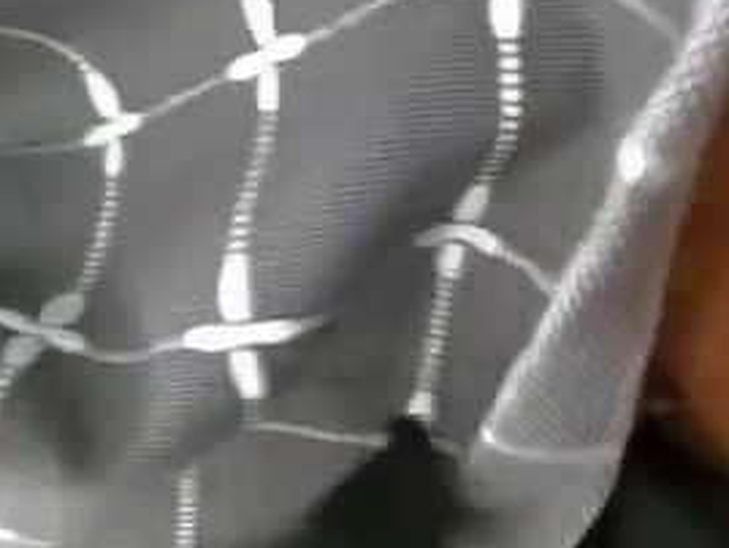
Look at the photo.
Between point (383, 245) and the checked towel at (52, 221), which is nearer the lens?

The nearer one is point (383, 245).

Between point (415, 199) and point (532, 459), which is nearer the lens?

The nearer one is point (532, 459).

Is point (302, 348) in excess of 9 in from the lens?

no

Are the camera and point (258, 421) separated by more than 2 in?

yes

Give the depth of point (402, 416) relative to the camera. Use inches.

The camera is 4.1 in from point (402, 416).

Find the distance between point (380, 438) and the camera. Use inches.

Approximately 4.1 in.

